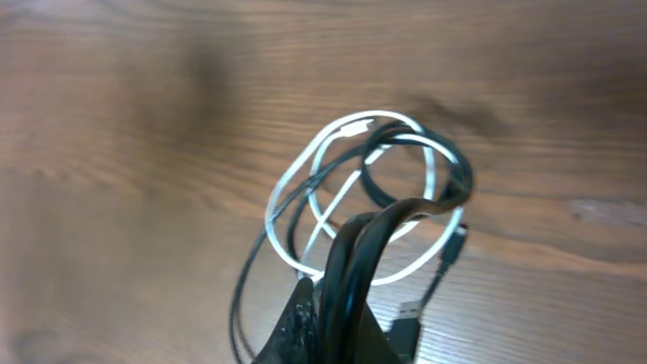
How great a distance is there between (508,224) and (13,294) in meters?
0.595

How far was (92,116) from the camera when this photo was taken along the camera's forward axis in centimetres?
44.0

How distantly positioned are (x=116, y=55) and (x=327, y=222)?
354mm

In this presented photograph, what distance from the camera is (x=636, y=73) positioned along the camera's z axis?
0.224 m

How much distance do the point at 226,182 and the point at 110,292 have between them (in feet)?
0.638

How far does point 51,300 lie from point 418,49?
50.2 cm

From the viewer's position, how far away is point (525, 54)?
9.90 inches

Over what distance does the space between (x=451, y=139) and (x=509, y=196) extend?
0.056m

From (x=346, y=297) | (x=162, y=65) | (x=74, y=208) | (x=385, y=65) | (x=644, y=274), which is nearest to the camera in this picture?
(x=346, y=297)

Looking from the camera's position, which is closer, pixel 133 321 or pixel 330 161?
pixel 330 161

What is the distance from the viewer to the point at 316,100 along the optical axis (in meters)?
0.314

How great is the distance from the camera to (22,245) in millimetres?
467

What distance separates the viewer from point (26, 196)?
476mm

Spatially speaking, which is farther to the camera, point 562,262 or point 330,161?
point 330,161

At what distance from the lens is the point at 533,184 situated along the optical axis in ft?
0.784

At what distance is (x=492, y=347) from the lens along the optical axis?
0.237 meters

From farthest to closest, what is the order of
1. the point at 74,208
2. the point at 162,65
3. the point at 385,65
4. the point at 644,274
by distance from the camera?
the point at 74,208
the point at 162,65
the point at 385,65
the point at 644,274

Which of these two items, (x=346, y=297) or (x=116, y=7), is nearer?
(x=346, y=297)

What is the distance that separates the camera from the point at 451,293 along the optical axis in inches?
9.88

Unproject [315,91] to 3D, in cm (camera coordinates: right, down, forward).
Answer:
(-0.7, -8.1, 31.6)

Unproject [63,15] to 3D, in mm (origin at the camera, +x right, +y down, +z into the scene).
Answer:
(-370, -237, 495)

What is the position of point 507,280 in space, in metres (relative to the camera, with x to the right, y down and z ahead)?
(0.123, 0.066, 0.238)

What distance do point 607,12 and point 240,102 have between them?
0.960 ft
